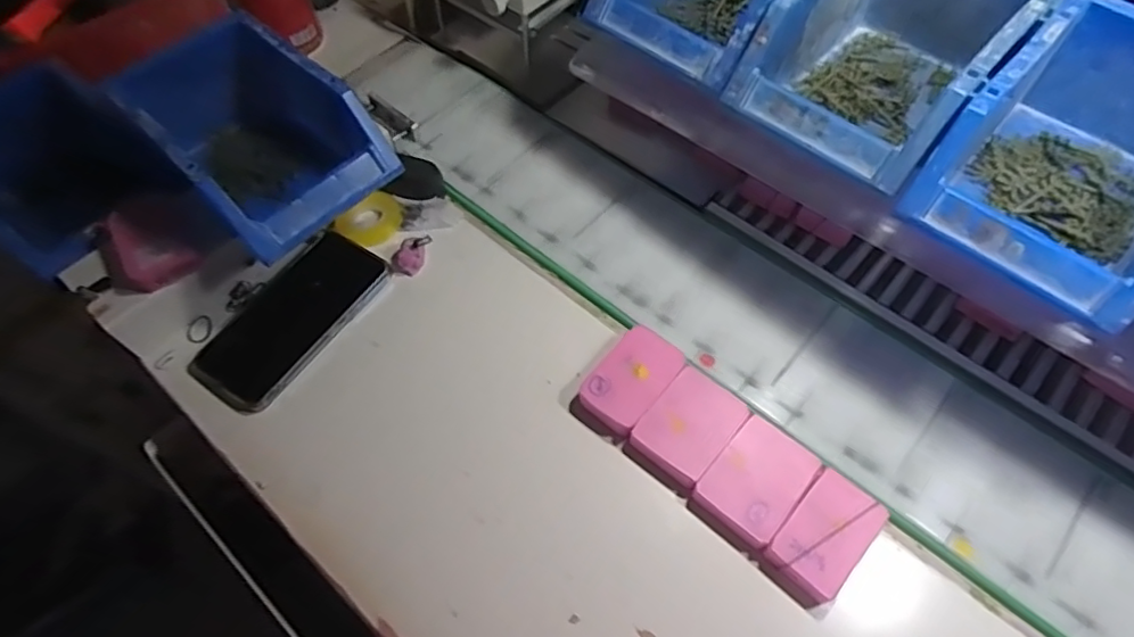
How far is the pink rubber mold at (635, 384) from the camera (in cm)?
45.2
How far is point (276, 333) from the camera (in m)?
0.48
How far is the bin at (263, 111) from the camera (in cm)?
47.6
